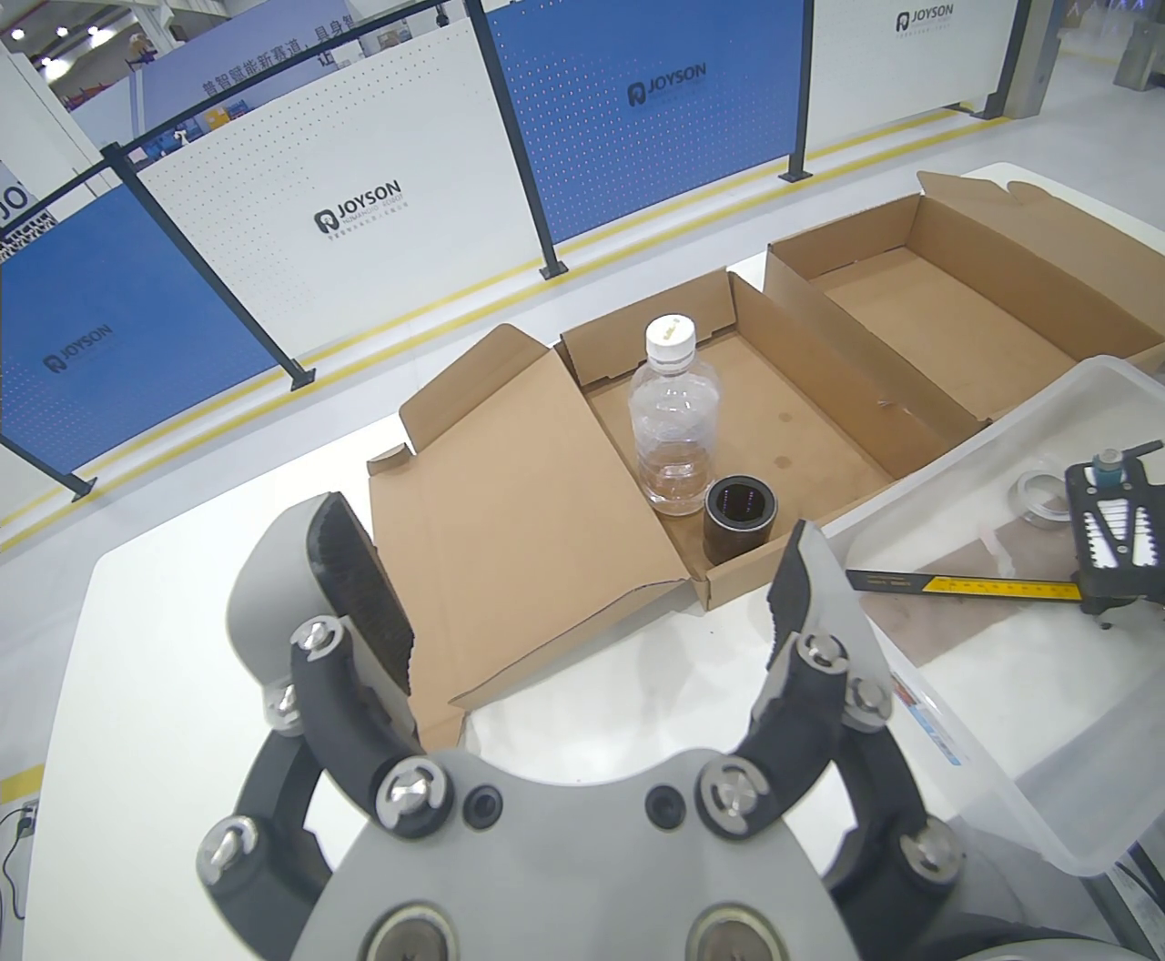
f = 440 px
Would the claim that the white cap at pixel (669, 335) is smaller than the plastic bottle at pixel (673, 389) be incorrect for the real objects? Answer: no
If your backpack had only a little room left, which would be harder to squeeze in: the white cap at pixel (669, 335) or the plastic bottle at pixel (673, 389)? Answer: the plastic bottle
